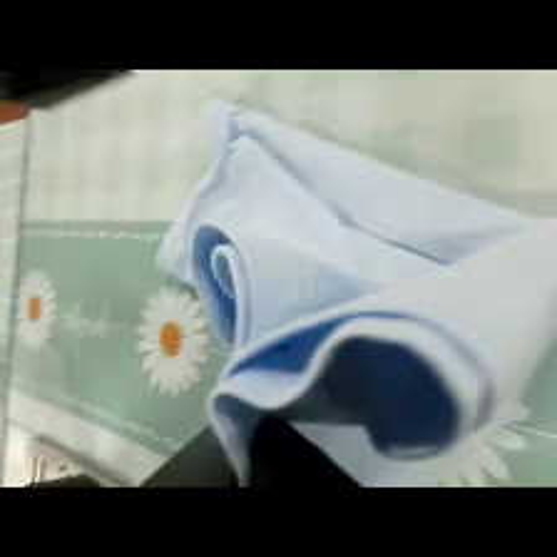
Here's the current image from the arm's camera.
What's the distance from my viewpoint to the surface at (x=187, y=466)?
That's 5.8 inches.

